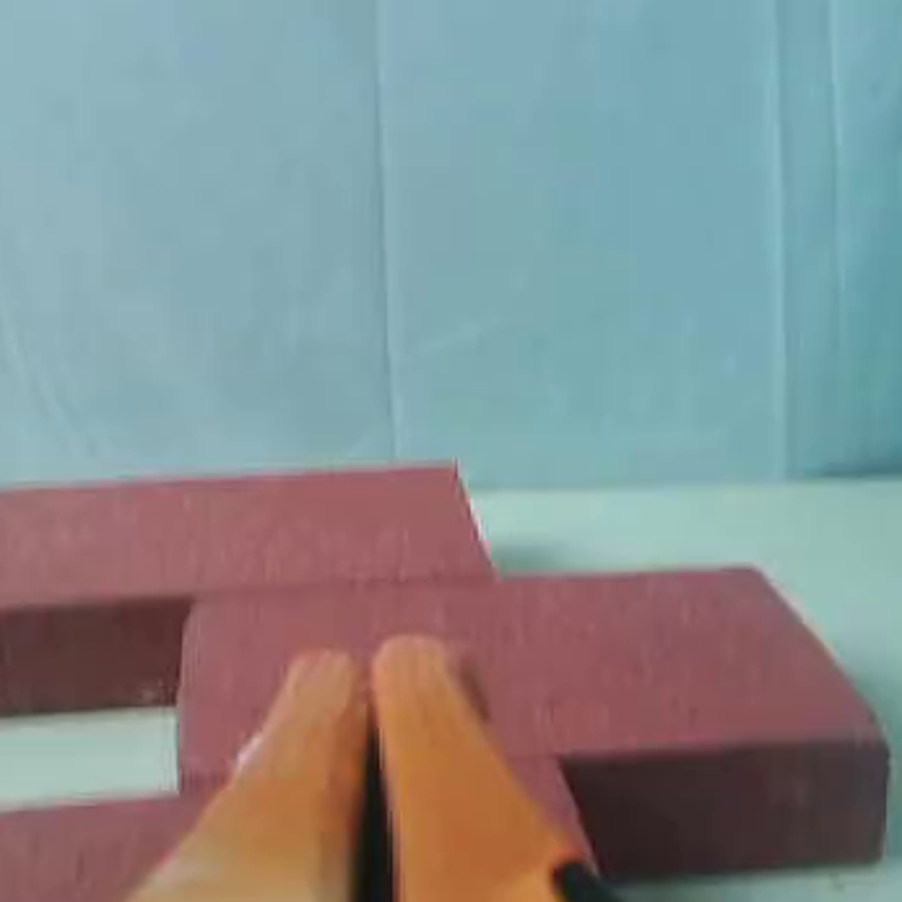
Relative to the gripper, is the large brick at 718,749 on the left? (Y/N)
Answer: N
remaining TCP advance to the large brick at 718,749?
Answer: 0.252m
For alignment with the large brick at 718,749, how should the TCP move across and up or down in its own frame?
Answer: right 0.113m, down 0.182m
